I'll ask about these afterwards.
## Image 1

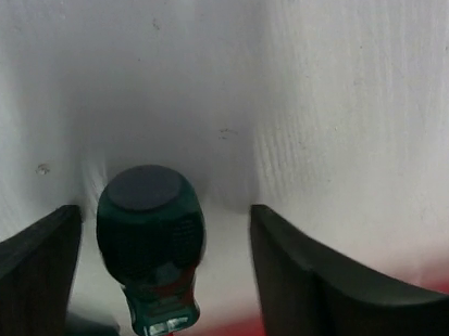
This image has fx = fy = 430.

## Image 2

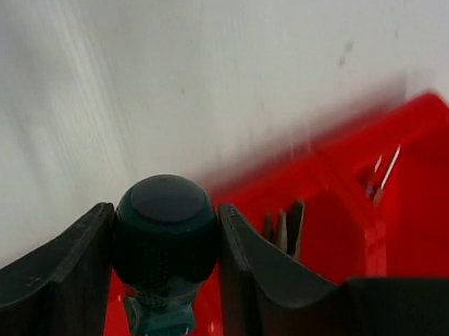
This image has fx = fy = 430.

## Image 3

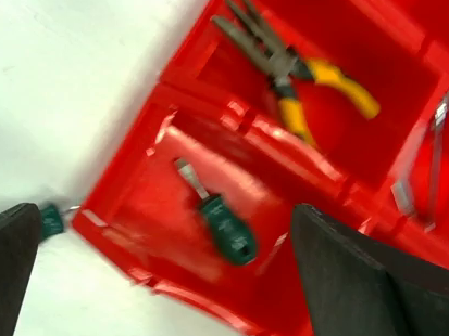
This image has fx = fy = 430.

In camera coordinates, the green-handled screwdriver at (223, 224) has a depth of 32.2 cm.
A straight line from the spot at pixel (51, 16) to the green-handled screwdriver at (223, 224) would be 19.5 cm long.
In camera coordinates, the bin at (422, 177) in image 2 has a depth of 39.1 cm.
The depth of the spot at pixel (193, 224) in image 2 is 12.5 cm.
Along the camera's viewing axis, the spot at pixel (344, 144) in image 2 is 32.3 cm out.
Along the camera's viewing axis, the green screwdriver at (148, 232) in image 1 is 12.1 cm out.
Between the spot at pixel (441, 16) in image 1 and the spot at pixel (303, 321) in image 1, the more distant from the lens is the spot at pixel (441, 16) in image 1.
